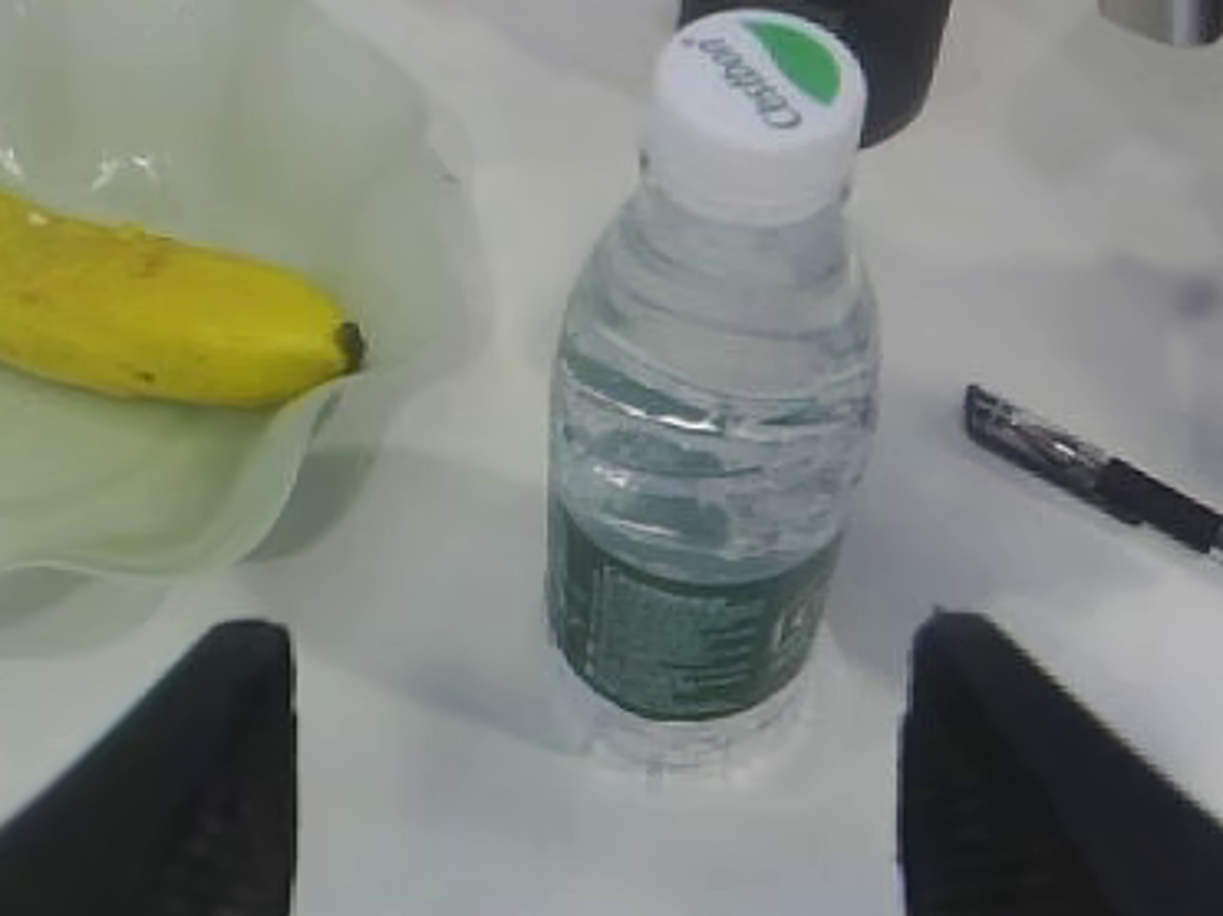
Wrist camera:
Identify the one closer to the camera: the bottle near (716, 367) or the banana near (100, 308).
The bottle is closer to the camera.
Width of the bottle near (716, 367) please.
I'd estimate 5.5 cm.
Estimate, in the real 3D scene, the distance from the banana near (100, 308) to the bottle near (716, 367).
They're about 18.3 cm apart.
